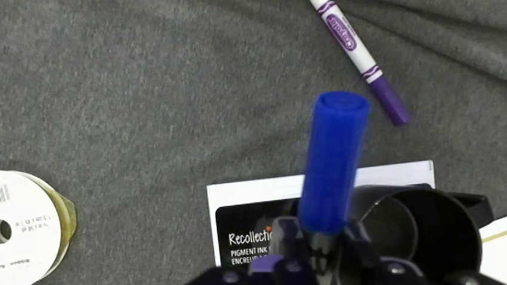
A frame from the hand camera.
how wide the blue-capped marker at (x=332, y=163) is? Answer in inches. Close to 0.7 in.
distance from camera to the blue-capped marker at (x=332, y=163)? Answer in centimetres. I'd estimate 14.7 cm.
